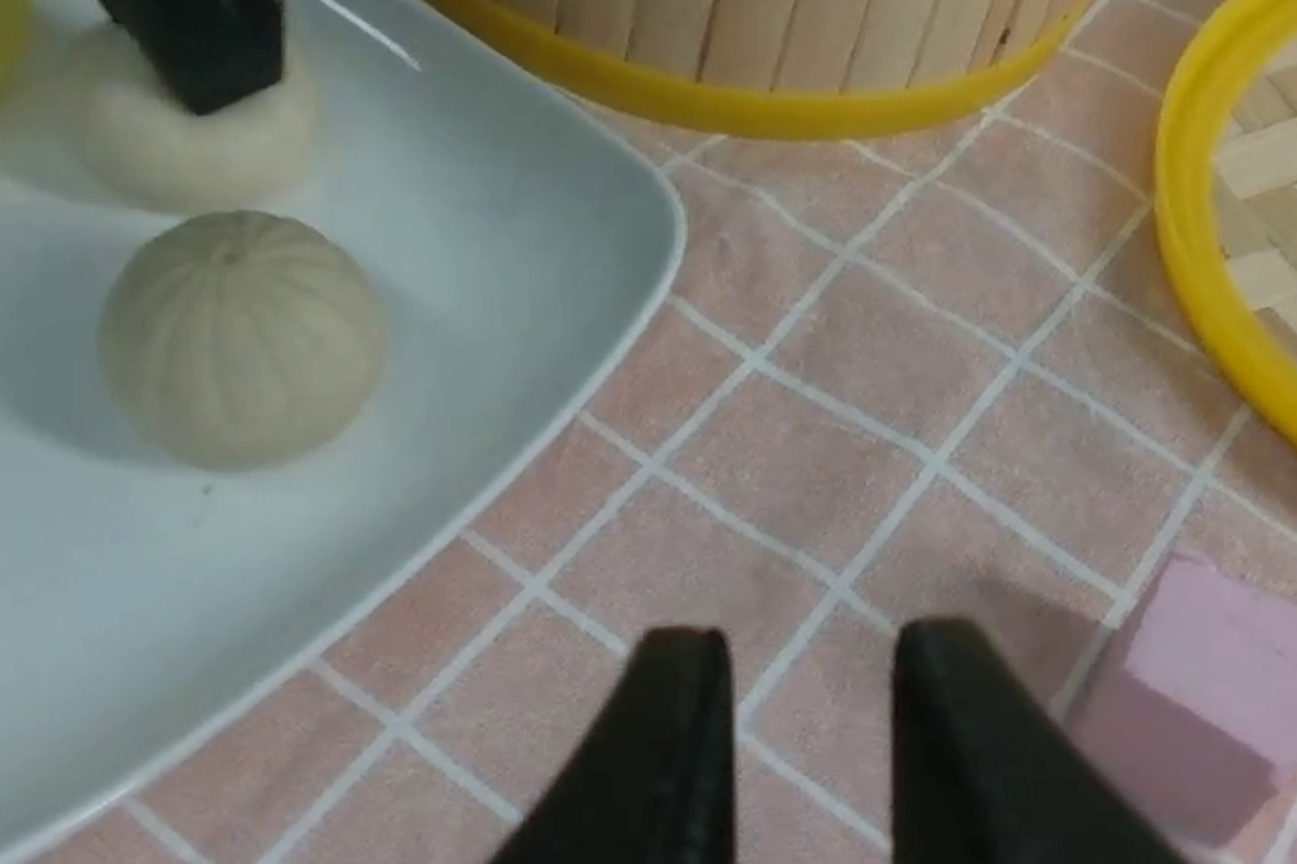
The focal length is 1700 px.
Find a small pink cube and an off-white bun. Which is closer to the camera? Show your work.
Small pink cube: pixel (1206, 690), depth: about 30.7 cm
Off-white bun: pixel (182, 162), depth: about 36.5 cm
Comparison: 30.7 < 36.5
Closer: small pink cube
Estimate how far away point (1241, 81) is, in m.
0.46
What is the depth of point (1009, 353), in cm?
39.9
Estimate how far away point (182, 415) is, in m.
0.32
